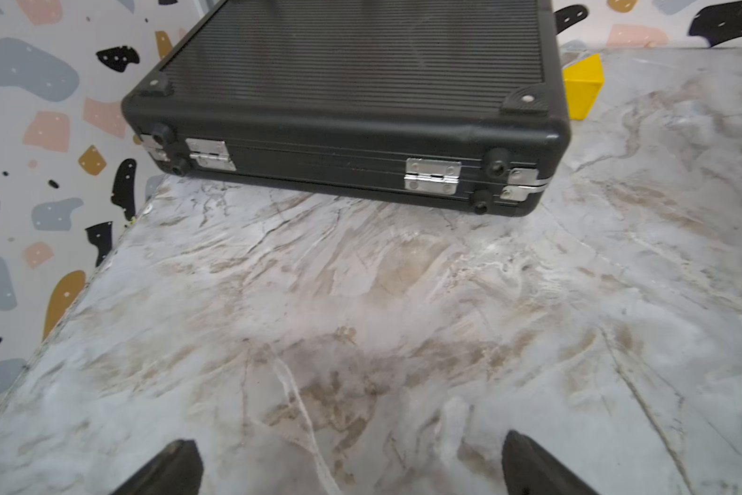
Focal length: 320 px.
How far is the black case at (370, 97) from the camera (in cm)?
21.2
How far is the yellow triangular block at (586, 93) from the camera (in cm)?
23.8
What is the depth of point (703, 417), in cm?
14.5
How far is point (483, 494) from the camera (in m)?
0.140
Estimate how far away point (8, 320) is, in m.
0.238
